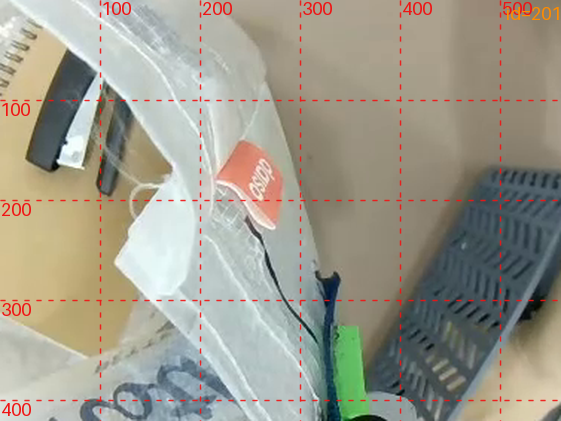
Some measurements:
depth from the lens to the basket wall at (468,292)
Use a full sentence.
From the lens, the basket wall at (468,292) is about 0.314 m away.

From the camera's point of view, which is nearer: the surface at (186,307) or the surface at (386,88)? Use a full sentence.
For the surface at (186,307) versus the surface at (386,88), closer to the camera is the surface at (186,307).

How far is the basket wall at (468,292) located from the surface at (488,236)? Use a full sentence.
A string stretched from the basket wall at (468,292) to the surface at (488,236) would measure 0.040 m.

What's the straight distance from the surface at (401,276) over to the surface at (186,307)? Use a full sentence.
The direct distance between the surface at (401,276) and the surface at (186,307) works out to 0.318 m.

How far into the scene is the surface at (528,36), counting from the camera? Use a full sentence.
The z-distance from the camera to the surface at (528,36) is 0.365 m.

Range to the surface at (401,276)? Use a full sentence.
Judging by eye, the surface at (401,276) is 0.379 m from the camera.

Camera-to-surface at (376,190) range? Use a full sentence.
In camera coordinates, the surface at (376,190) has a depth of 0.367 m.

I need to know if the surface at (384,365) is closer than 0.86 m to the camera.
yes

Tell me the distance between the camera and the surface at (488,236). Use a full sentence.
The distance between the camera and the surface at (488,236) comes out to 0.324 m.

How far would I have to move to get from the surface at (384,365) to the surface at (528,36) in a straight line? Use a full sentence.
Going straight from the surface at (384,365) to the surface at (528,36) covers 0.267 m.

